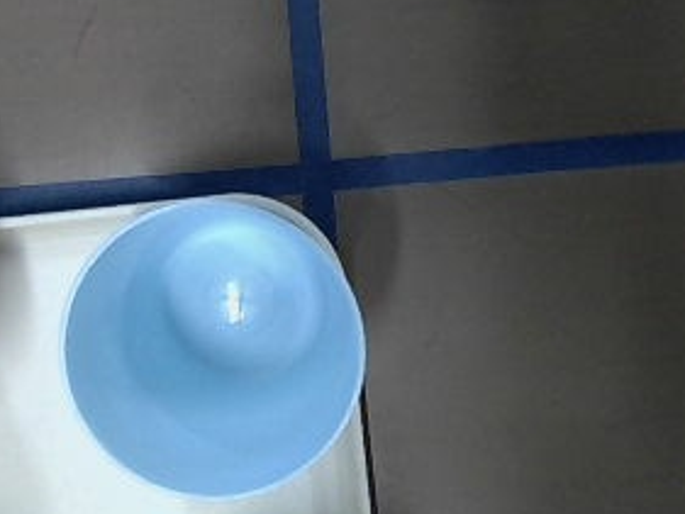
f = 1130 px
estimated depth of the surface at [176, 45] (centimetres) = 36
the surface at [1, 59] depth (from camera) (centimetres) = 36
the surface at [581, 456] distance from viewpoint (centimetres) = 38
3D distance between the surface at [318, 186] and the surface at [176, 45] (centimetres) = 6
